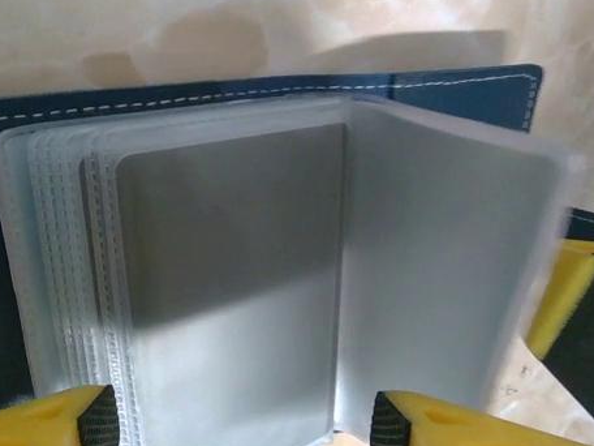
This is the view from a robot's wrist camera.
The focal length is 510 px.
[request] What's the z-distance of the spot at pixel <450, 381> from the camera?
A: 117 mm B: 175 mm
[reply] A: 117 mm
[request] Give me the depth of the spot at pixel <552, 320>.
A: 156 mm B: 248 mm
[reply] A: 156 mm
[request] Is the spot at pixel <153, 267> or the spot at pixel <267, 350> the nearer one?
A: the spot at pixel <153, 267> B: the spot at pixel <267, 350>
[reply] A: the spot at pixel <153, 267>
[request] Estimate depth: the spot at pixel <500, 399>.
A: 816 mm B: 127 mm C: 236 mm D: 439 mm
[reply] C: 236 mm
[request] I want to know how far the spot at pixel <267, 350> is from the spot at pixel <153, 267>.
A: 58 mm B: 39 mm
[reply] B: 39 mm
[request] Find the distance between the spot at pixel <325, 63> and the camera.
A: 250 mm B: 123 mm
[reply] B: 123 mm
